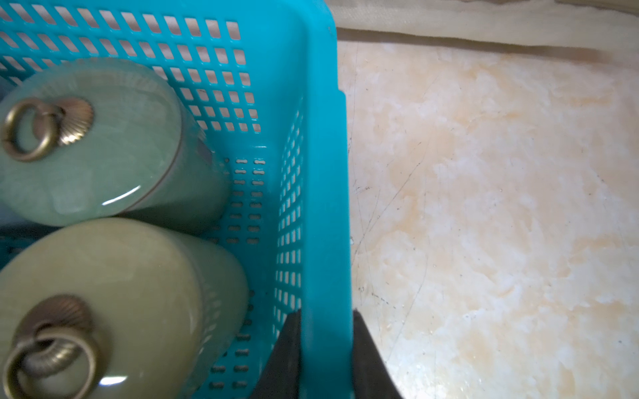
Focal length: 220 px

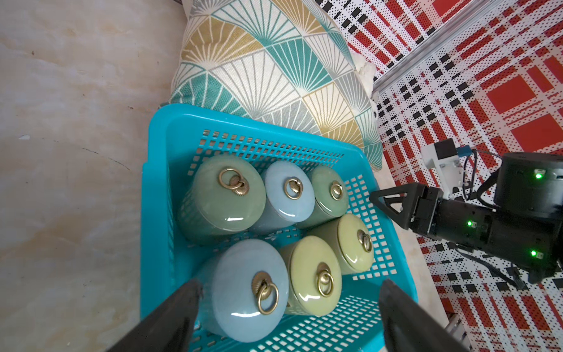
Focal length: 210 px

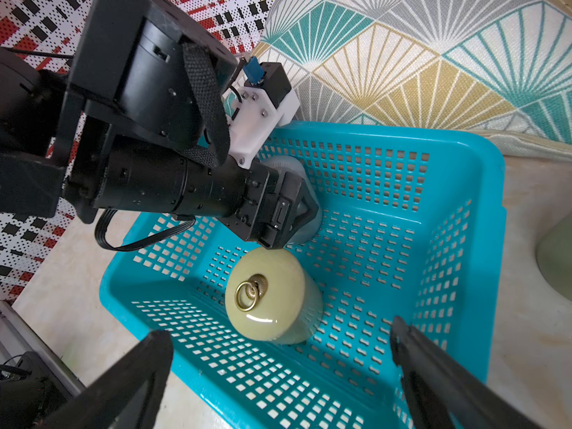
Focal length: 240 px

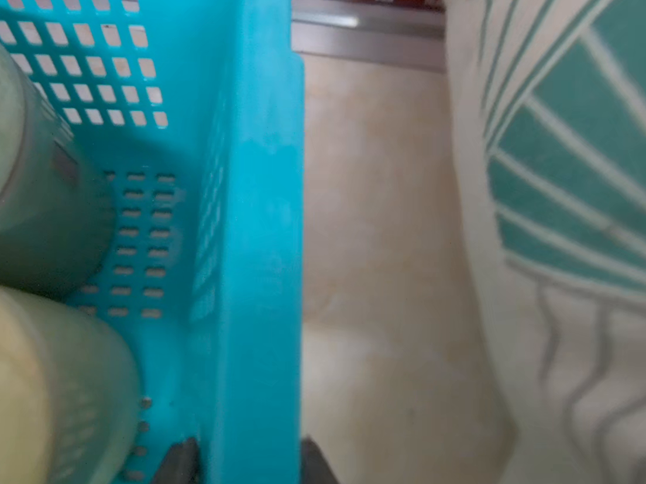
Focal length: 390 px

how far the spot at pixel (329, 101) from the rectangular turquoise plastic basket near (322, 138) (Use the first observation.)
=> About 0.016 meters
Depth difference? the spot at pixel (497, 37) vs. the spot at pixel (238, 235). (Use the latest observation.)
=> About 0.050 meters
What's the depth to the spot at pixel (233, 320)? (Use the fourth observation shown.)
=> About 0.072 meters
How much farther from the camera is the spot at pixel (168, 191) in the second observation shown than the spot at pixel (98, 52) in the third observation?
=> 0.069 meters
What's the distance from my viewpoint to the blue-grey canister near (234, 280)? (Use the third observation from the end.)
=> About 0.181 meters
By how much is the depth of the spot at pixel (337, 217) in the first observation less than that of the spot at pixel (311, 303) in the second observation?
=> 0.140 meters
